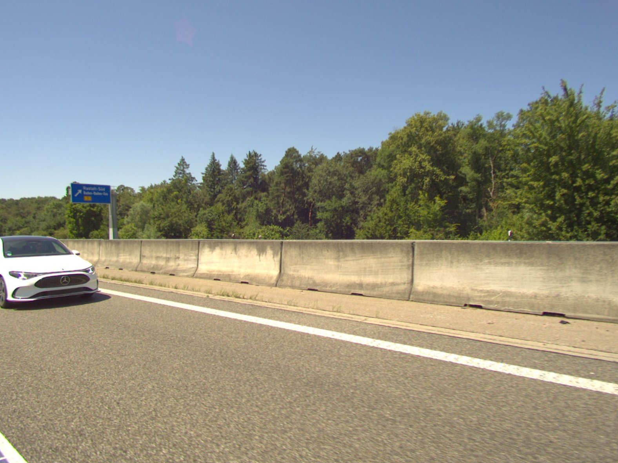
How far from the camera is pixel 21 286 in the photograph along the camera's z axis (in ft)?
35.6

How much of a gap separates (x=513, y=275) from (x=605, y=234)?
782 inches

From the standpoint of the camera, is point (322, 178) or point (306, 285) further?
point (322, 178)

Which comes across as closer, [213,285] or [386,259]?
[386,259]

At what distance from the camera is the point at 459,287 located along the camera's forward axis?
7.52 meters

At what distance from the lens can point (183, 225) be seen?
59.9m

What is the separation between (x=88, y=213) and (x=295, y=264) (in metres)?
71.7

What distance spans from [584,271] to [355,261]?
13.2 ft

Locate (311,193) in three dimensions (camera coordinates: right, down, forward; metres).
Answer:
(0.45, -7.39, 78.40)

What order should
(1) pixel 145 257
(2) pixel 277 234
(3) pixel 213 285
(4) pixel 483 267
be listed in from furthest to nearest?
1. (2) pixel 277 234
2. (1) pixel 145 257
3. (3) pixel 213 285
4. (4) pixel 483 267

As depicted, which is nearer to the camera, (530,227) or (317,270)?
(317,270)

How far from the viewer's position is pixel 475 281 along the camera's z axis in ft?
24.2

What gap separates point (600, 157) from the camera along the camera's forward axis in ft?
77.7

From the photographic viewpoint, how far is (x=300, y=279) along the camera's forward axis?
965cm

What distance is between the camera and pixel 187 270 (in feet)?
40.8

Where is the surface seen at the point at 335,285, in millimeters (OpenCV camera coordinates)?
(576, 1197, 8994)

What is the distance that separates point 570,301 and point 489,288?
1138 millimetres

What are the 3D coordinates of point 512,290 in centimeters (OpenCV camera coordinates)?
(347, 98, 703)

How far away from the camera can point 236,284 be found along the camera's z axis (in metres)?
10.7

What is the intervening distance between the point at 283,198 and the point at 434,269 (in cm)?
6989

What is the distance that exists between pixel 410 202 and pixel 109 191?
43717 mm

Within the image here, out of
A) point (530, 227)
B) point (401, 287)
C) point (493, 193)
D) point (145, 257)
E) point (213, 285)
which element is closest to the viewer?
point (401, 287)

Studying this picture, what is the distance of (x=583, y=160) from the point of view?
23869 millimetres
